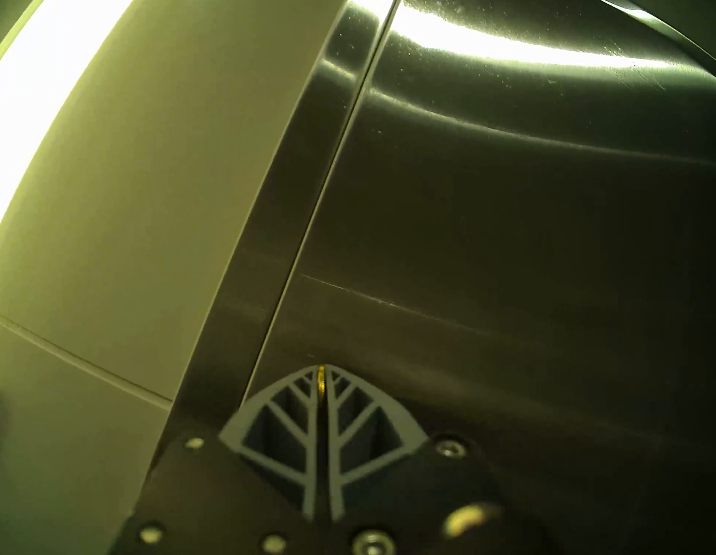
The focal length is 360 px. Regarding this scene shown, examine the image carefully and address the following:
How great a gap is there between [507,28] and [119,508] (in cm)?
28.2

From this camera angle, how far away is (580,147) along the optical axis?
0.518 feet

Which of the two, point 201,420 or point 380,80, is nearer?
point 201,420

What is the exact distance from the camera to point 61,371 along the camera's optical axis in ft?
0.42

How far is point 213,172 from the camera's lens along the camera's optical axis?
0.487 ft

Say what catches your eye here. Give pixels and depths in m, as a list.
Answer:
- key (320, 384): 0.114 m

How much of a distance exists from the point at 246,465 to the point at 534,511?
0.373ft

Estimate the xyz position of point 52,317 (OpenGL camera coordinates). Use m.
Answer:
(-0.131, -0.018, -0.132)

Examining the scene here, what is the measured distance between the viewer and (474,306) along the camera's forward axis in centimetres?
14.1

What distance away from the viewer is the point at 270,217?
0.471ft

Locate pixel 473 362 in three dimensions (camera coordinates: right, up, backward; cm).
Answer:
(4.4, -3.2, -13.7)

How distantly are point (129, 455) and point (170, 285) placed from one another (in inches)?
2.76

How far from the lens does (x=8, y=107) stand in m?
0.14

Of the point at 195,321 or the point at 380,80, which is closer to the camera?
the point at 195,321

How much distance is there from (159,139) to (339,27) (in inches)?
4.03

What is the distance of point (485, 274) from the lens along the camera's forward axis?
5.67 inches

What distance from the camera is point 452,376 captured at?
136 millimetres

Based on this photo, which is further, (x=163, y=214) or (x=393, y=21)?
(x=393, y=21)
